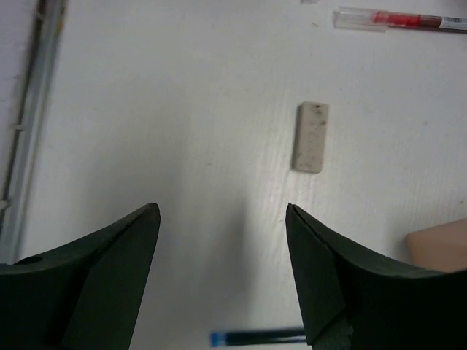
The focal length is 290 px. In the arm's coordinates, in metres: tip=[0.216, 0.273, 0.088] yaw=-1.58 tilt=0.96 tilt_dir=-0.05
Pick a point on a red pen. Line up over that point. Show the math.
Red pen: at (347, 17)
Spot straight below the gripper: (220, 207)
Gap right in the picture ≈ 0.104 m
Gap up in the picture ≈ 0.157 m
Picture right, in the arm's axes = (cos(yaw), sin(yaw)) = (cos(-1.58), sin(-1.58)) = (-0.009, -1.000)
Picture up, in the arm's axes = (-sin(yaw), cos(yaw)) = (1.000, -0.009)
Move = gap right · picture right + gap up · picture up = 0.104 · (-0.009, -1.000) + 0.157 · (1.000, -0.009) = (0.156, -0.105) m
Target = tip + move = (0.216, 0.273) + (0.156, -0.105) = (0.372, 0.168) m
Distance to move = √(0.156² + (-0.105)²) = 0.188 m
Lined up already (within 0.02 m)? 0.188 ≥ 0.02, so no
